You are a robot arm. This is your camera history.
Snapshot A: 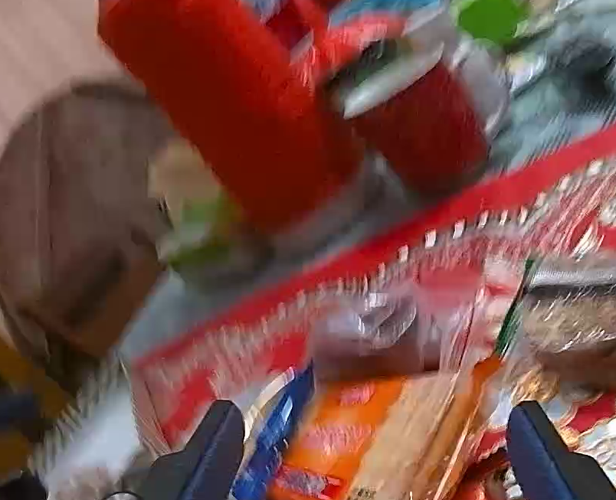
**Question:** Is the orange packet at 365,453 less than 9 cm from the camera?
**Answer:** No.

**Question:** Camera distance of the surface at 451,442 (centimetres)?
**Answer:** 12.1

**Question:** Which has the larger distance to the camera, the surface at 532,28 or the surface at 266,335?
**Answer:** surface at 532,28

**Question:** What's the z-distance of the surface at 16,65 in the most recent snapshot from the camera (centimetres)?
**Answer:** 124.2

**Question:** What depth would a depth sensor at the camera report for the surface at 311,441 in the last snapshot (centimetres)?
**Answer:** 17.7

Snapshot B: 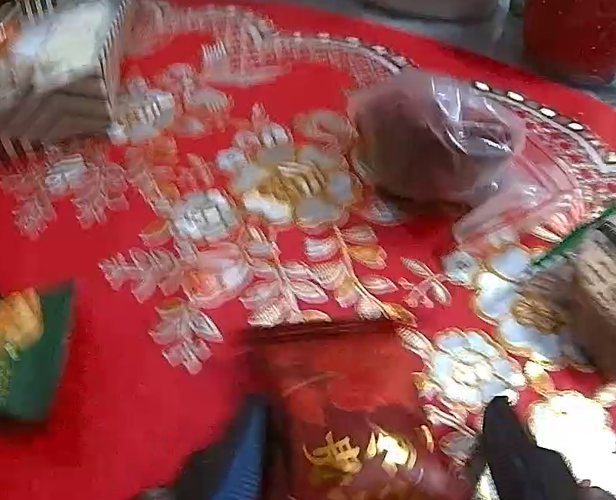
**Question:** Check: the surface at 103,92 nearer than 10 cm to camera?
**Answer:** No.

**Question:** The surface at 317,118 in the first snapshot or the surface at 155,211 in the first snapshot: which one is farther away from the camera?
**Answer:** surface at 155,211 in the first snapshot

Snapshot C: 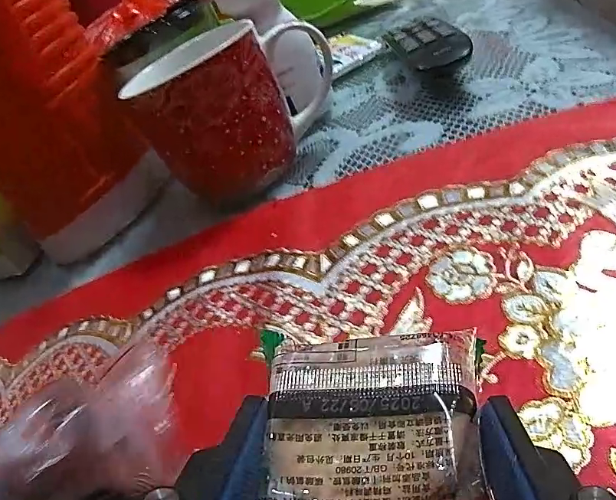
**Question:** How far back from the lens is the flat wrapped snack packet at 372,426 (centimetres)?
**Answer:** 10.5

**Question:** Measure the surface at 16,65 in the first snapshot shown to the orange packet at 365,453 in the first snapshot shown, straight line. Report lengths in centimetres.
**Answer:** 162.0

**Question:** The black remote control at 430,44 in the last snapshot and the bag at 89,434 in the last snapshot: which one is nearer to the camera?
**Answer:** bag

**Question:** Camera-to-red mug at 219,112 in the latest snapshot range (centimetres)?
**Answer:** 23.8

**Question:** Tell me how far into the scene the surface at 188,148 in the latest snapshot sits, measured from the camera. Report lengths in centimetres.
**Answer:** 24.8

